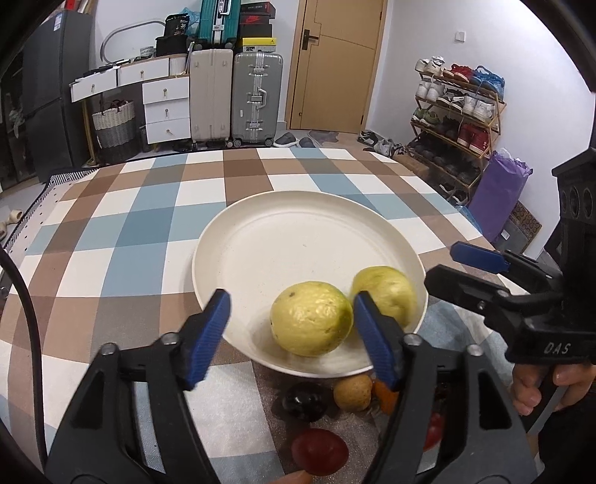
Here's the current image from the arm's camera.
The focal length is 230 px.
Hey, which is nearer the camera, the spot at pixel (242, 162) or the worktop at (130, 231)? worktop at (130, 231)
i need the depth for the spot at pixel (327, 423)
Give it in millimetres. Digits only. 129
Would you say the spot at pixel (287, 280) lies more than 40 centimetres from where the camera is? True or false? False.
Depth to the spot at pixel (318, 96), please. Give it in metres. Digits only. 2.467
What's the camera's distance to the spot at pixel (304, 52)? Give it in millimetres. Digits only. 2025
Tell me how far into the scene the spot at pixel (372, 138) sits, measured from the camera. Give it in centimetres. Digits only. 261.4
